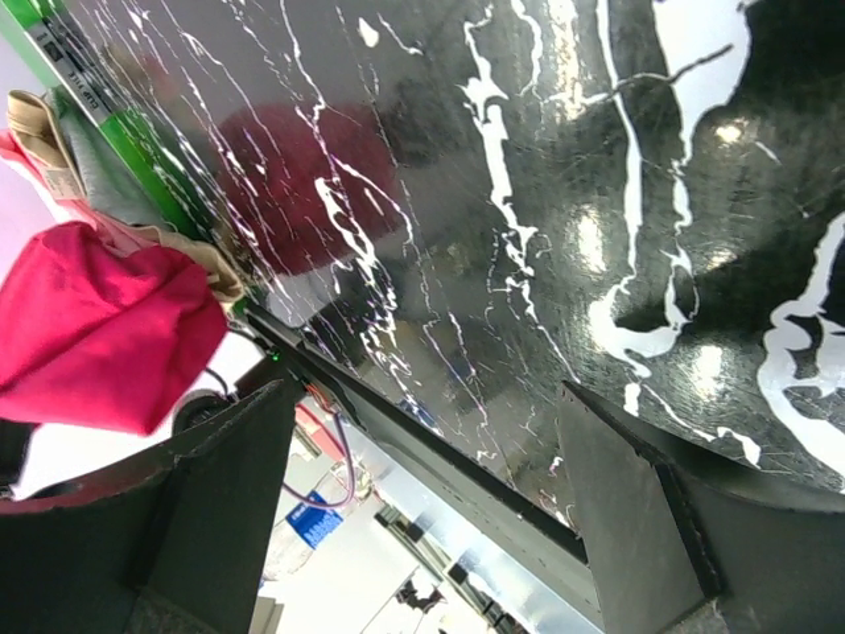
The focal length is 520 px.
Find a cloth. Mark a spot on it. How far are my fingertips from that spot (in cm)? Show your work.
Where the fingertips would meet: at (421, 390), depth: about 14.9 cm
Cloth: at (107, 333), depth: about 42.1 cm
Forward = object depth - fingertip depth = 42.1 - 14.9 = 27.2 cm
Right of the fingertips: about -26.2 cm
Down from the fingertips: about -1.0 cm
Total distance = sqrt(forward^2 + right^2 + down^2) = sqrt(27.2^2 + (-26.2)^2 + (-1.0)^2) = 37.8 cm
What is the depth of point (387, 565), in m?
2.33
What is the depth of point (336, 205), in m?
0.21
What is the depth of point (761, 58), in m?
0.07
